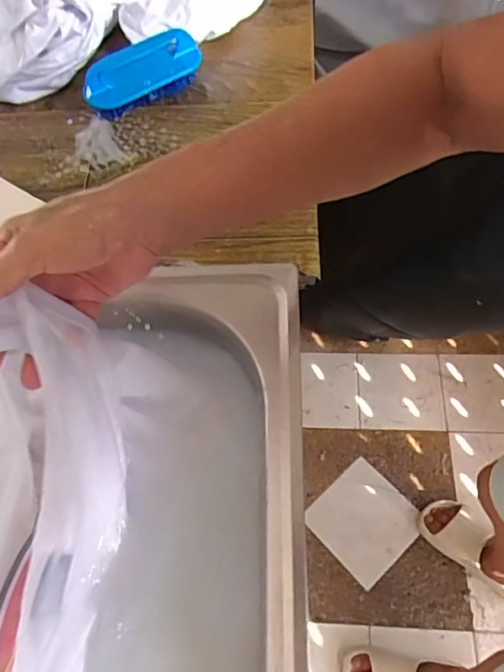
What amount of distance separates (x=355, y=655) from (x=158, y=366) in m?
0.83

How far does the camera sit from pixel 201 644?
1.191 ft

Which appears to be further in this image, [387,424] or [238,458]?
[387,424]

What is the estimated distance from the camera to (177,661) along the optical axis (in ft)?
1.17

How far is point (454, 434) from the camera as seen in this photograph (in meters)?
1.21

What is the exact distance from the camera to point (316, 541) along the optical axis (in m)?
1.12

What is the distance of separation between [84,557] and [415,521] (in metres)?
0.90

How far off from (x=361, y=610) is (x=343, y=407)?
427mm

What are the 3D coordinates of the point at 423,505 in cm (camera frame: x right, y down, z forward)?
(37.3, 36.9, 114.7)

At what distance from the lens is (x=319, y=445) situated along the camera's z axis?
1.21 m

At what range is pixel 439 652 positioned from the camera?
100.9 cm

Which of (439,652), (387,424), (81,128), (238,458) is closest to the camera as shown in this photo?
(238,458)

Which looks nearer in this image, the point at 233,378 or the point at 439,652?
the point at 233,378

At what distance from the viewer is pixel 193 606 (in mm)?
374

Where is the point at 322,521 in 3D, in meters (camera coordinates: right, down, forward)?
(0.151, 0.398, 1.131)

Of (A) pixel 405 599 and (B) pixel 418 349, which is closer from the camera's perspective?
(A) pixel 405 599

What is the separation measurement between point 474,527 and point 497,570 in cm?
9.2

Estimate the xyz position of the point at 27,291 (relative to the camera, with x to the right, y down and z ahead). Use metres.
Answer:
(-0.138, -0.027, 0.325)

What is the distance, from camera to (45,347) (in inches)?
12.85

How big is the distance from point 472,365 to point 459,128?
3.508ft

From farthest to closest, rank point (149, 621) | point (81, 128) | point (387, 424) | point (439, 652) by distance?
1. point (387, 424)
2. point (439, 652)
3. point (81, 128)
4. point (149, 621)

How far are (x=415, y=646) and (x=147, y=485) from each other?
2.830 feet

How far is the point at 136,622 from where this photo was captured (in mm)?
369
